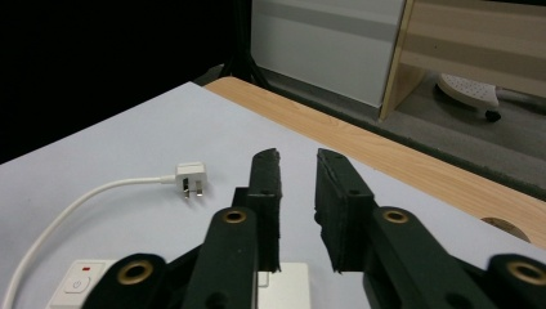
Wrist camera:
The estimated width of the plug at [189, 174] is 1.4 in.
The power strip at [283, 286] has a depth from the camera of 8.9 in.
